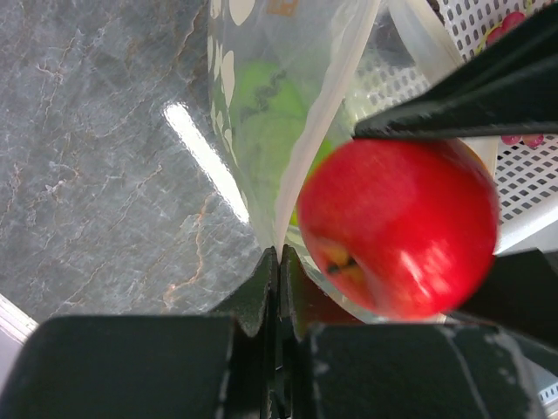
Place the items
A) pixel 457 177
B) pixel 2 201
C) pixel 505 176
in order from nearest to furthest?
pixel 457 177
pixel 2 201
pixel 505 176

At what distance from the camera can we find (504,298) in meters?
0.134

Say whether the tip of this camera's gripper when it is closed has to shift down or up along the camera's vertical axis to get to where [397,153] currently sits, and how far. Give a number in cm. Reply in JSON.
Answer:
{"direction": "up", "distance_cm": 3.8}

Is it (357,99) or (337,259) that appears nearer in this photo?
(337,259)

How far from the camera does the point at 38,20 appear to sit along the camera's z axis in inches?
11.32

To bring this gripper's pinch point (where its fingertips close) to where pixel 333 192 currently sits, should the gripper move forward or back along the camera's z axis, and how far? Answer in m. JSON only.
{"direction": "back", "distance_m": 0.025}

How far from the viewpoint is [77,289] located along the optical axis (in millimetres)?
385

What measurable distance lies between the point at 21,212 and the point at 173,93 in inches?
7.78

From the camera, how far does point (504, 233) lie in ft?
1.070

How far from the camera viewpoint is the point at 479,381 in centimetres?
3.0

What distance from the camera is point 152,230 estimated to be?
37.5 centimetres

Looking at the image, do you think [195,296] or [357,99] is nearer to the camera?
[357,99]

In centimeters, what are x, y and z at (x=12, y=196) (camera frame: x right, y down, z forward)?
(-27.0, -1.4, 33.7)

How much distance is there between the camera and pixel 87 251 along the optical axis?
371 mm

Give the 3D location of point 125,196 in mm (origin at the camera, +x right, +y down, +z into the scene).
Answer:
(-165, -15, 356)

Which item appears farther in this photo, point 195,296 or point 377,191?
point 195,296

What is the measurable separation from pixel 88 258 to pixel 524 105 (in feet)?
1.337

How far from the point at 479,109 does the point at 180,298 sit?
39.0 cm

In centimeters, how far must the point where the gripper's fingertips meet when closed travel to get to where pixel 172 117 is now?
24.1

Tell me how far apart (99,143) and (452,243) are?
33.3 centimetres

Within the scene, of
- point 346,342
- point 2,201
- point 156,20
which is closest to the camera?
point 346,342

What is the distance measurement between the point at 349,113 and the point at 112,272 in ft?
1.025

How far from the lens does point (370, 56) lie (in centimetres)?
33.2

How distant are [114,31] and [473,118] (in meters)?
0.317

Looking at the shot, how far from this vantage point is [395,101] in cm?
35.1

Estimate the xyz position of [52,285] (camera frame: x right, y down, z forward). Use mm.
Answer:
(-259, 83, 378)

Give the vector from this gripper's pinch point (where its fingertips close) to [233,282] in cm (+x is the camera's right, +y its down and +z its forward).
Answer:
(-6.0, 6.8, 26.7)
